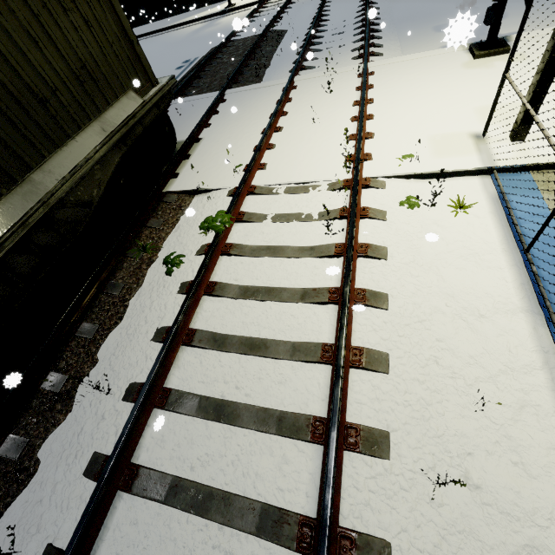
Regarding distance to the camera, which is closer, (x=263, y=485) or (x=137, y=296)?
(x=263, y=485)

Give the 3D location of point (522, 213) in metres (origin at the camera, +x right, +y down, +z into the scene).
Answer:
(3.33, -0.87, 3.78)

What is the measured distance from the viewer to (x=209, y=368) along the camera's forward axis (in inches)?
132

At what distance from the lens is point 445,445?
2.49 metres

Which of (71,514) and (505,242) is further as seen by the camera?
(505,242)

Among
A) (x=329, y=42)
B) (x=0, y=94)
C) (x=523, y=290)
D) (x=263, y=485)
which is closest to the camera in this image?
(x=263, y=485)

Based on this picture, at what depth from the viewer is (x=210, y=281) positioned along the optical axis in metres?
4.07

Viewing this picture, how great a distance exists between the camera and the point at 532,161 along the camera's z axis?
4.13 metres

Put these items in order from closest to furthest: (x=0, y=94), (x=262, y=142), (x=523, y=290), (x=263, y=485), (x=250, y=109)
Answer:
(x=263, y=485)
(x=523, y=290)
(x=0, y=94)
(x=262, y=142)
(x=250, y=109)

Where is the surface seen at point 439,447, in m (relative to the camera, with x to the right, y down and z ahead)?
(1.45, 1.52, 2.49)

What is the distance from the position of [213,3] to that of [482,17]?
23.0m

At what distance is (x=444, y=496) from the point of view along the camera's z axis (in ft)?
7.52

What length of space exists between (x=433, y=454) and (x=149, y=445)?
2801mm

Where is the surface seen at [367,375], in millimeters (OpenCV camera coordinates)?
(934, 1024, 2887)

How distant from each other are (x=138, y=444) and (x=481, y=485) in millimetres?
3268

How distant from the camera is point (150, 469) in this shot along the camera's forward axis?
277 centimetres

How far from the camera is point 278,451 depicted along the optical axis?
105 inches

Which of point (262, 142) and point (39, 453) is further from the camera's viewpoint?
point (262, 142)

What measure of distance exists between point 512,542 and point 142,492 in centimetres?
310

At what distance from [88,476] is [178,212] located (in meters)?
4.43

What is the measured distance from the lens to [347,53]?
8898mm

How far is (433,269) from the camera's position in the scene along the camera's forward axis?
3.60m

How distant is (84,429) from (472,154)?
6763 mm
